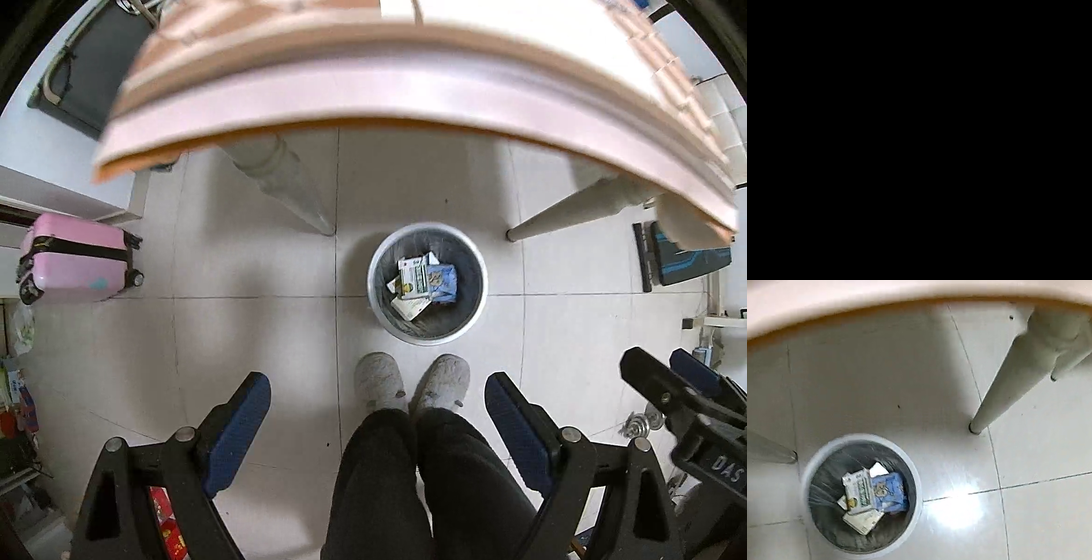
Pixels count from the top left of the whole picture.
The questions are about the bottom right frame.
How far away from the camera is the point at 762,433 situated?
2.807 feet

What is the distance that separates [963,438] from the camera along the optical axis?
85.9cm

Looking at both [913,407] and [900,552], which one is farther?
[913,407]

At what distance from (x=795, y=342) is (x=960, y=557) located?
939mm

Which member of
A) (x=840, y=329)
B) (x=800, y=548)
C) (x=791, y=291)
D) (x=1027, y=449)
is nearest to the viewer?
(x=791, y=291)

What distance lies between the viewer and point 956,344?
0.963 meters

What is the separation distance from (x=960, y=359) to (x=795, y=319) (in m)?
0.840

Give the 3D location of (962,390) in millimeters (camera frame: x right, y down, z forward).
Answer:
(142, -100, 909)

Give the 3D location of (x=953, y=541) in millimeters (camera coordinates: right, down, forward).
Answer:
(108, 344, 765)

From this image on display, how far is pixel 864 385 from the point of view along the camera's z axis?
90.7 cm

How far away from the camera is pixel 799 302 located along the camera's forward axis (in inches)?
5.49

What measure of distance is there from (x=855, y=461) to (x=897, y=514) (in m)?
0.163

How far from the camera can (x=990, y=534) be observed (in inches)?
30.52

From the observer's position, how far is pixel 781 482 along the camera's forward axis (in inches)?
31.64

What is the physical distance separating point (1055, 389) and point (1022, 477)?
35.3 cm

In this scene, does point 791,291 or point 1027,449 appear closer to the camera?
point 791,291

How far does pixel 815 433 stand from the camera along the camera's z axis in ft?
2.803
